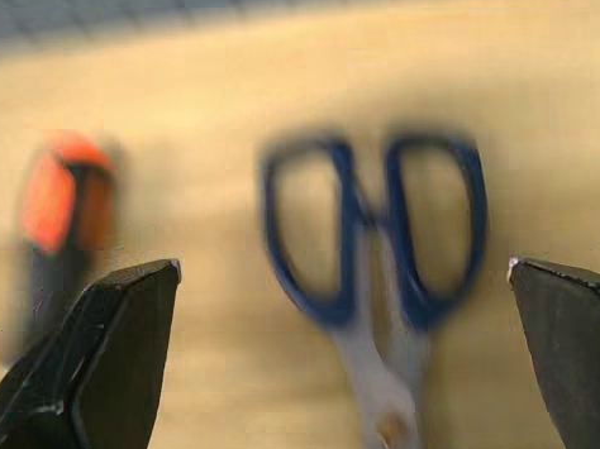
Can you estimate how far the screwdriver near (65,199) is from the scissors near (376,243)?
4.3 in

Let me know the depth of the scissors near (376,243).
7.0 in

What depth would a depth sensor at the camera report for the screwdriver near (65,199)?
6.8 in

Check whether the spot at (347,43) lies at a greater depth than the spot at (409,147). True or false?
true

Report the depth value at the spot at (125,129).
8.4 in

